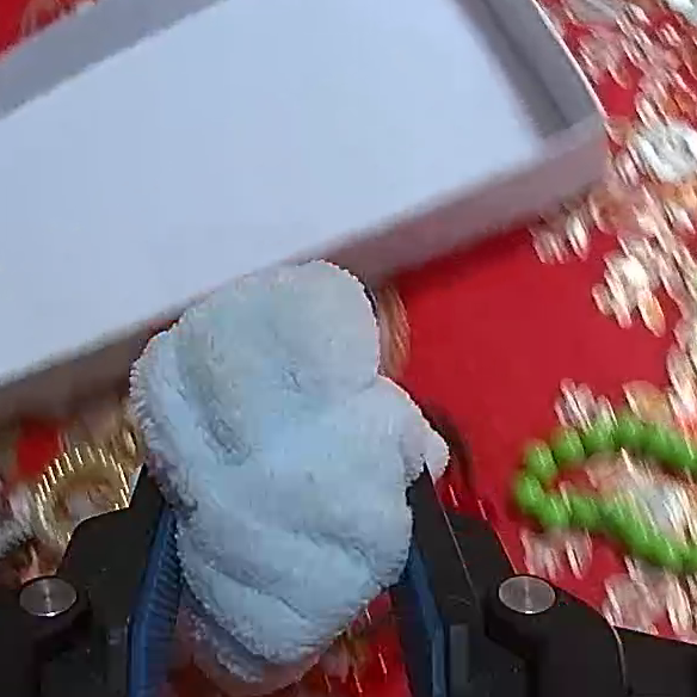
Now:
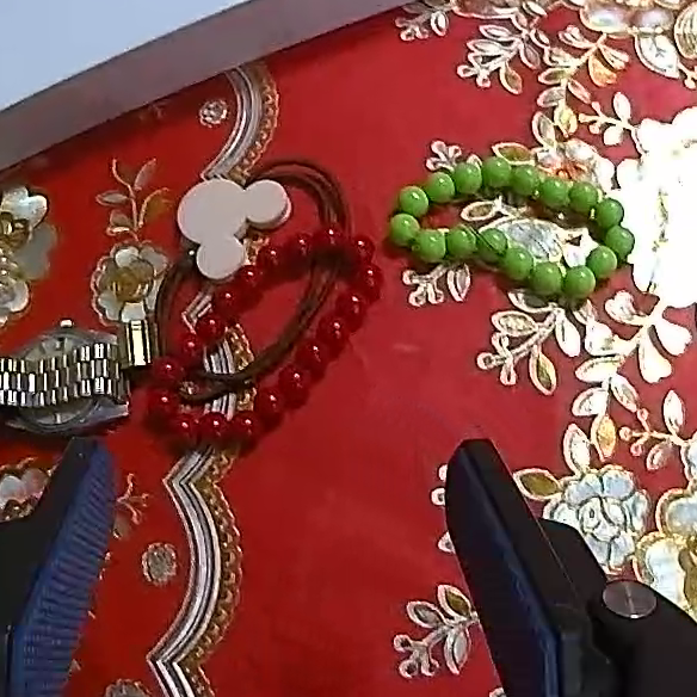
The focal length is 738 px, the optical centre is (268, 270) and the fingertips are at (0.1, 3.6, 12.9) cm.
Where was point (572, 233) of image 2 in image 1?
out of view
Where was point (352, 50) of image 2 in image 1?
[486, 270]
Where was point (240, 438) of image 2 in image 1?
[349, 695]
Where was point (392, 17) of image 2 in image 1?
[527, 225]
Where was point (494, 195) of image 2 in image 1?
[623, 453]
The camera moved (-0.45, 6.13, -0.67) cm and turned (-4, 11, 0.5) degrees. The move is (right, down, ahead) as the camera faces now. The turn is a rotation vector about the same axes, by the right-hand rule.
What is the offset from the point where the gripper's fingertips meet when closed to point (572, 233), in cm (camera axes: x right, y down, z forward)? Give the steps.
Same point in image 1: out of view, so can't triangulate
Estimated depth ~ 20.8 cm
Right of the camera ~ 9.1 cm
Down from the camera ~ -1.1 cm
From the fingertips = (right, down, depth) - fingertips = (9.1, -1.1, 20.8) - (0.1, 3.6, 12.9) = (9.0, -4.7, 7.9) cm
Between the fingers? no
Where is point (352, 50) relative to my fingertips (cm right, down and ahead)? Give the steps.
Same point in image 1: (486, 270)
Lens distortion: small
Corrected for the turn = (486, 270) rotated by (4, -11, -0.5) degrees = (339, 218)
Shift in y = 218 - 50 = 168 px
Pixels from centre = 218 - 270 = -52 px
Depth = (focal length * move down - pixels from centre * move ahead) / shift = (738 * 6.13 - (-52) * (-0.67)) / 168 = (4523.94 - 34.84) / 168 = 4489.1 / 168 = 26.7 cm
Right of the camera ~ 3.2 cm
Down from the camera ~ -8.3 cm
From the fingertips = (right, down, depth) - fingertips = (3.2, -8.3, 26.7) - (0.1, 3.6, 12.9) = (3.1, -11.9, 13.8) cm
Between the fingers? no
